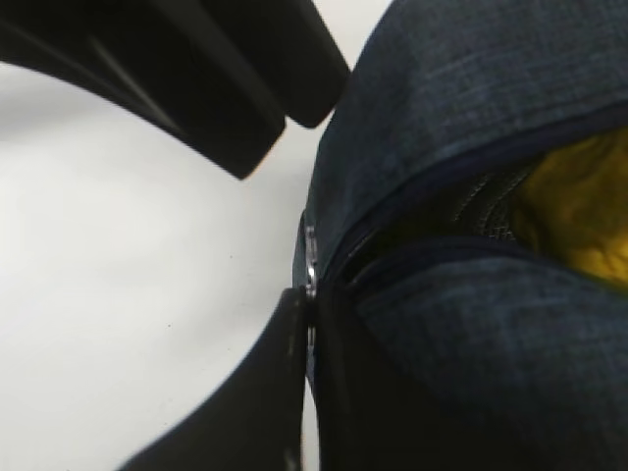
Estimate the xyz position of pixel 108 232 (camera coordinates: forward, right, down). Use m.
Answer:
(0.302, -0.130, 0.009)

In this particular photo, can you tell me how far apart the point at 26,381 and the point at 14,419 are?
0.061ft

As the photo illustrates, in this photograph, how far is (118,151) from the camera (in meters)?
0.35

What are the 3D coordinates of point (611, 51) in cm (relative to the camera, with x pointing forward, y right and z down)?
(10.4, 6.4, -3.6)

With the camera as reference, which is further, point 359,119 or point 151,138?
point 151,138

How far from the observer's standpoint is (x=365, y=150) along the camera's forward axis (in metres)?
0.12

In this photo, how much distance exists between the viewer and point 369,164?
119 millimetres

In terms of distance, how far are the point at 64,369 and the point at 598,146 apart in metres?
0.26

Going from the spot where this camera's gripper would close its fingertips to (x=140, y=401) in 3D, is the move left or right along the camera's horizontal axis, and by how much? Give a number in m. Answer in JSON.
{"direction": "left", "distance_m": 0.083}

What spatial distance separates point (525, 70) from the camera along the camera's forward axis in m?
0.10

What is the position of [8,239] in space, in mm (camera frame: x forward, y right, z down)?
(297, -189, 14)

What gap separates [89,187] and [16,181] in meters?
0.05

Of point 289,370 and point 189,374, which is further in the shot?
point 189,374

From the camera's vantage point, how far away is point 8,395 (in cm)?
23.3

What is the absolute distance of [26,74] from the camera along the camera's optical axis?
0.42 meters

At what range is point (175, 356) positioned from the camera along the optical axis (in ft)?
0.81

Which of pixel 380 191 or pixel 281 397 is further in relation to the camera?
pixel 380 191

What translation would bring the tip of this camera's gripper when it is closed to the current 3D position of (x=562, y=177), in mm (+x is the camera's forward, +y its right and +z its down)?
(54, 90, -40)

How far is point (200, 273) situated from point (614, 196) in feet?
0.69

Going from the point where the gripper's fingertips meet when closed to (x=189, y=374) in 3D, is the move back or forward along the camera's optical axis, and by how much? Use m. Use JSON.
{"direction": "forward", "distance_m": 0.120}

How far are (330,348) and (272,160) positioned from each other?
26.9cm

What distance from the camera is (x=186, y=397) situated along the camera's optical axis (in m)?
0.23

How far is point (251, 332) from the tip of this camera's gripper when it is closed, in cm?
14.4

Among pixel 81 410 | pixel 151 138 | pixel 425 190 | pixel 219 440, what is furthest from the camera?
pixel 151 138

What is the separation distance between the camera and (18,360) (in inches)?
9.65

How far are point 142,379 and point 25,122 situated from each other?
247mm

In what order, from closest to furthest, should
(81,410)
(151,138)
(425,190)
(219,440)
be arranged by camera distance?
(219,440)
(425,190)
(81,410)
(151,138)
